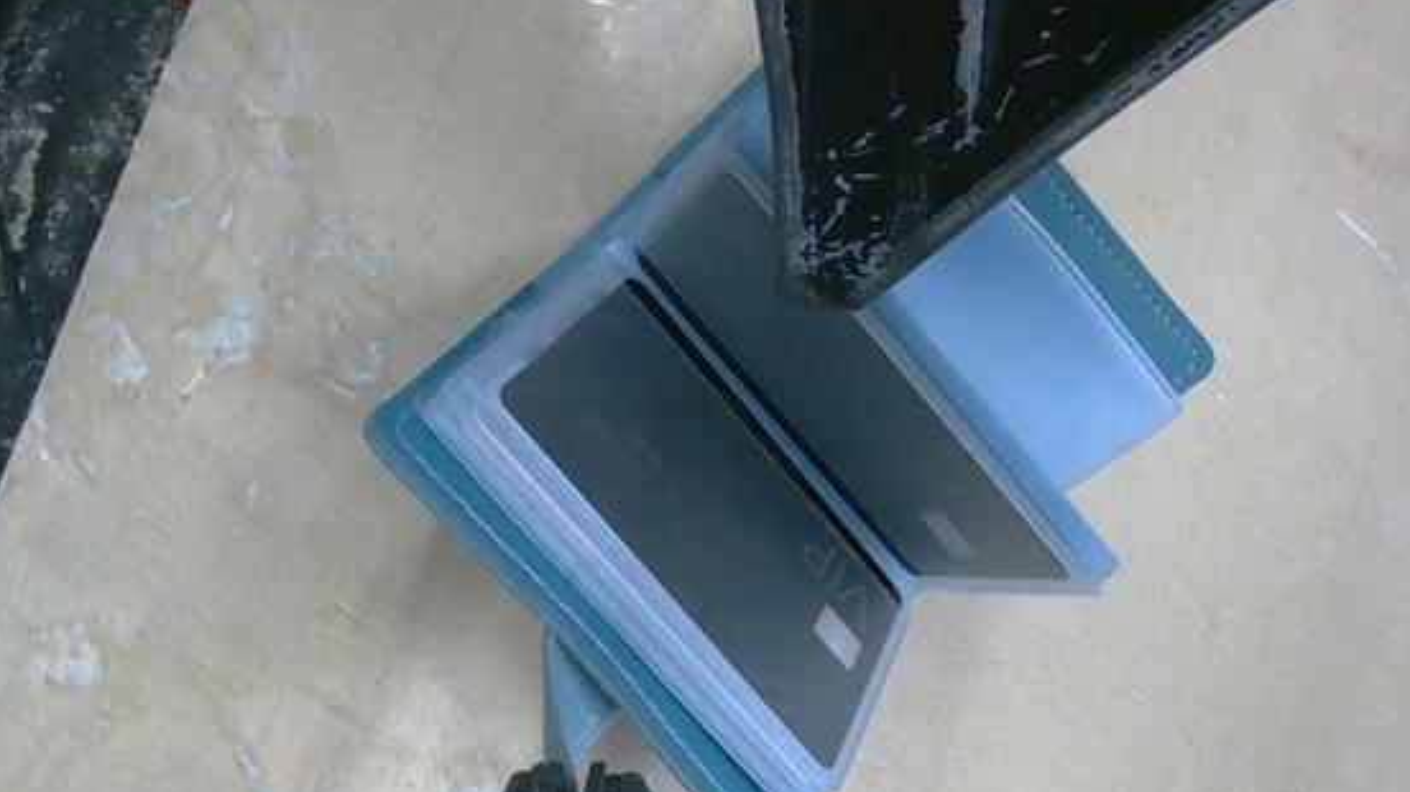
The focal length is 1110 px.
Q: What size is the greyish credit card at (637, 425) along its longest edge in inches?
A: about 3.3 in
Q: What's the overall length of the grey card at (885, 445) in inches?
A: about 3.4 in
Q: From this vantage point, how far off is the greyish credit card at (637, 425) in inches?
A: about 7.6 in
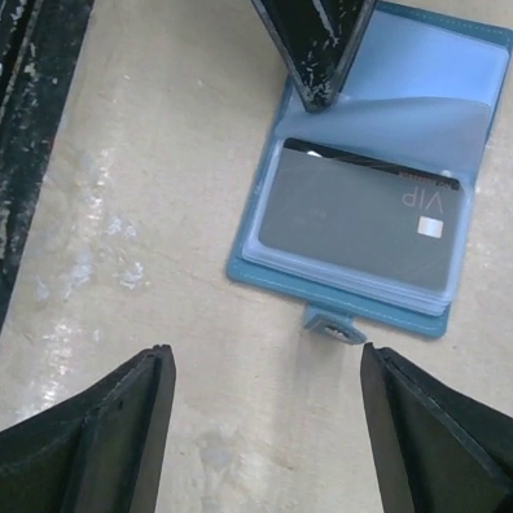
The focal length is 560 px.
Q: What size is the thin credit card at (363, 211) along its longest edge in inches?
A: about 3.5 in
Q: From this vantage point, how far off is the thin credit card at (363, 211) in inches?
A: about 10.3 in
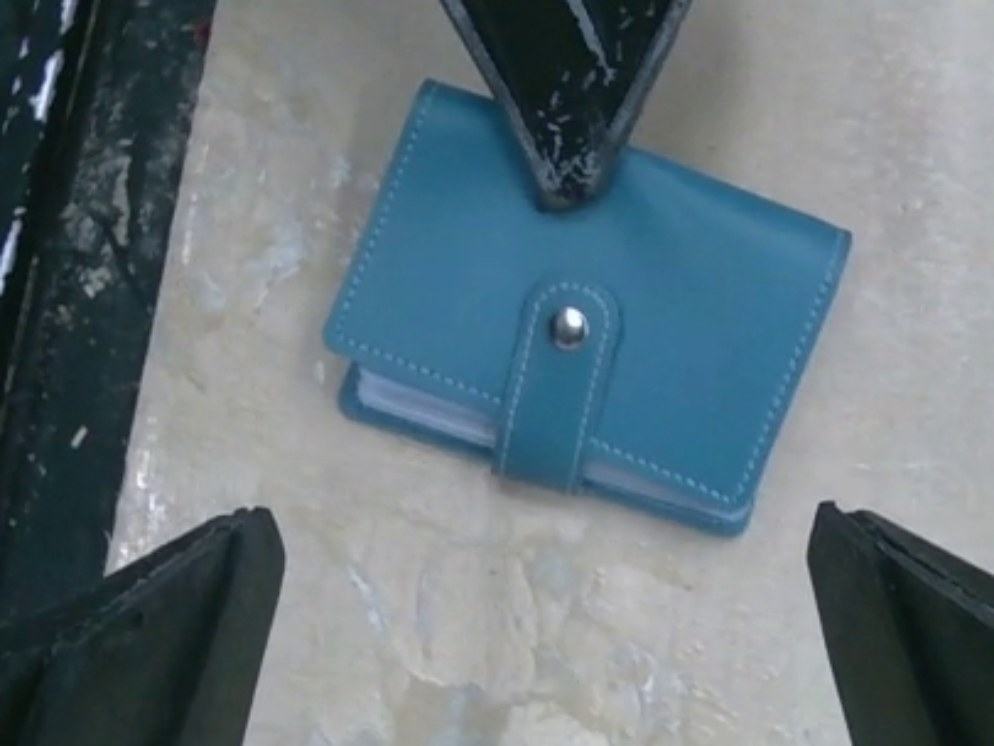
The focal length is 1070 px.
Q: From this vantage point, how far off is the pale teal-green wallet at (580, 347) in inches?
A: about 9.5 in
